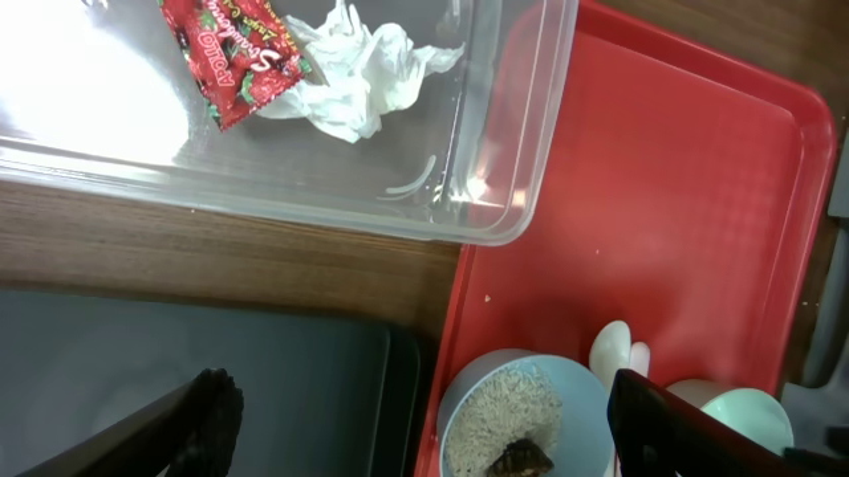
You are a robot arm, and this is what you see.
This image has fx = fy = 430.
If a perception system reported the red wrapper's side relative to the gripper in the camera view without error, which side would it report, right or left?

left

If this photo were rotated a quarter turn clockwise, which part would the red wrapper end up in, bottom or top?

top

